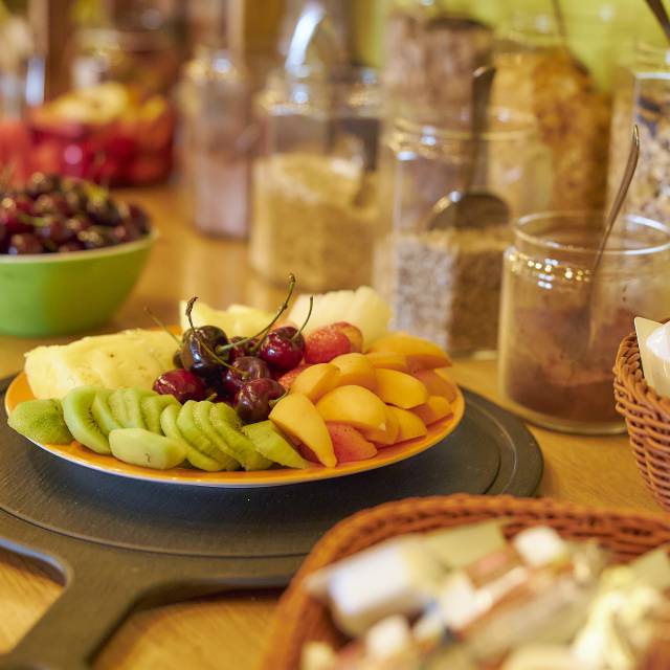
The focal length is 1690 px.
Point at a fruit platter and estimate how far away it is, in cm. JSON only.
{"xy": [241, 396], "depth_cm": 100.5}
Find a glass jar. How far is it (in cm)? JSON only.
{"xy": [452, 258], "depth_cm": 127.2}
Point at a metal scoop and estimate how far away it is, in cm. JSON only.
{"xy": [471, 198], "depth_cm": 130.4}
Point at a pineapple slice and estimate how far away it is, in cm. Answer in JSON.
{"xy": [345, 311], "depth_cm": 111.8}
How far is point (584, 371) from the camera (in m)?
1.13
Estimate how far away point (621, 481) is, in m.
1.09
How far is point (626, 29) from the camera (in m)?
1.38
